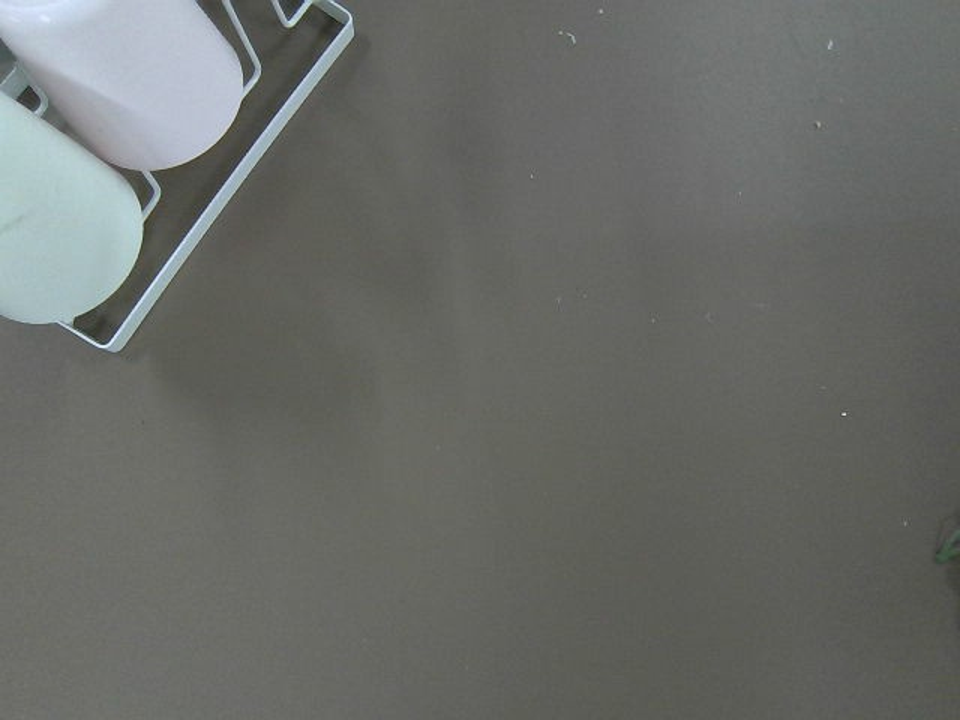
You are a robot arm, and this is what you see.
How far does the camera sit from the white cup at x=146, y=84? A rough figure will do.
0.26 meters

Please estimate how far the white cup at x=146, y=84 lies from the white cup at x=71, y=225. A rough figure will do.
0.06 meters

